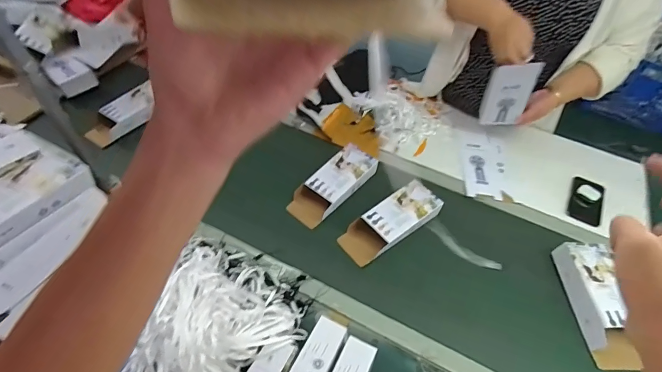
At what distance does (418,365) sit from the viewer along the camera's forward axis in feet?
2.34

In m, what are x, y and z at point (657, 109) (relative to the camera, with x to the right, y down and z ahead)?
(1.788, -0.419, 2.031)

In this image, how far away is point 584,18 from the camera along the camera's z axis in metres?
0.88

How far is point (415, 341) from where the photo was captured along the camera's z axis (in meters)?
0.74

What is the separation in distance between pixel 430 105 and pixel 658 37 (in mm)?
1671

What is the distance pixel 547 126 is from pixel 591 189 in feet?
0.90

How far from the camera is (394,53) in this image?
1.24m

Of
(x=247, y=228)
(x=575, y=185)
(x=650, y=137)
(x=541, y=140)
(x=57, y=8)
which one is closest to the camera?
(x=247, y=228)

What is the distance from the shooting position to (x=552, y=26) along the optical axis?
2.960 ft

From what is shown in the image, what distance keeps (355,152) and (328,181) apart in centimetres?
12.4

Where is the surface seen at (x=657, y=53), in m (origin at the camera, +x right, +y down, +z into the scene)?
(1.690, -0.689, 1.920)

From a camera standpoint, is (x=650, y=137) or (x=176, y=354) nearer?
(x=176, y=354)

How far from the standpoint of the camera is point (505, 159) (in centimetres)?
104.4

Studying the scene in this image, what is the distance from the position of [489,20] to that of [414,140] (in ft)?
1.19

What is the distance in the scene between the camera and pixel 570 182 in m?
1.00

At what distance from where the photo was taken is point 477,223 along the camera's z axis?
97.8 cm

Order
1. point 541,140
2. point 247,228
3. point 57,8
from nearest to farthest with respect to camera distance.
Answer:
point 247,228 → point 541,140 → point 57,8

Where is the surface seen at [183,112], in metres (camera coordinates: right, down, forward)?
(-0.080, -0.040, 0.202)

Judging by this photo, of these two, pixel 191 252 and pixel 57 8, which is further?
pixel 57 8

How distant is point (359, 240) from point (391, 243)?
74 millimetres

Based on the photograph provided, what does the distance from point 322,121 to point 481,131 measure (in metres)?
0.47

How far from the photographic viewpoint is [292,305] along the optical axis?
76.4cm

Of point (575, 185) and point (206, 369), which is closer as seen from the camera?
point (206, 369)
